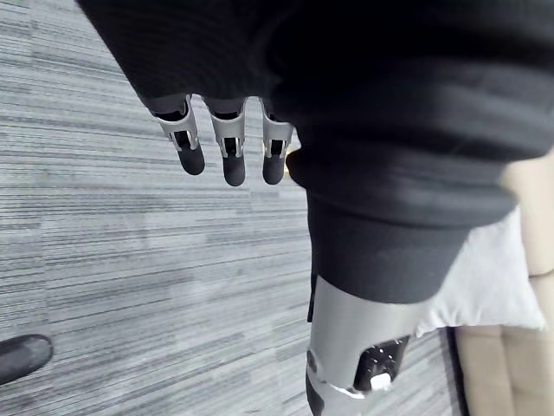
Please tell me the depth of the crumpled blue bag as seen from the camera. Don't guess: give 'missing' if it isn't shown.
missing
depth of the surface at x=392, y=353
7cm
In this picture, how far from the camera is the surface at x=229, y=294?
66cm
